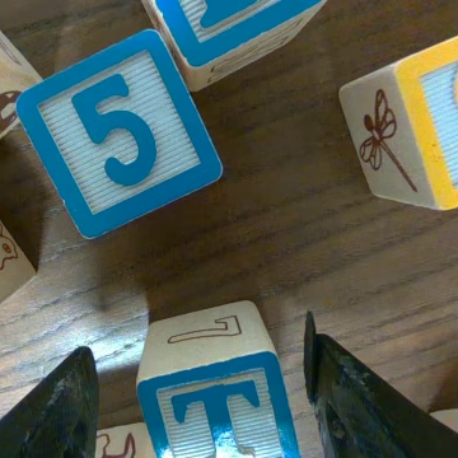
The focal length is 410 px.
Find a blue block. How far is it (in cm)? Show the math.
Position in the image: (116, 131)
Edges: (82, 61), (155, 209)
Span in pixels = √((155 − 82)² + (209 − 61)²) = 165 px
True span ≈ 2.9 cm
Depth = focal length × true span ÷ span in pixels = 410 × 2.9 ÷ 165 = 7.2 cm
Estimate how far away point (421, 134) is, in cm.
7.6
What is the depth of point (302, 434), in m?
0.120
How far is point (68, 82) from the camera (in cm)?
7.3
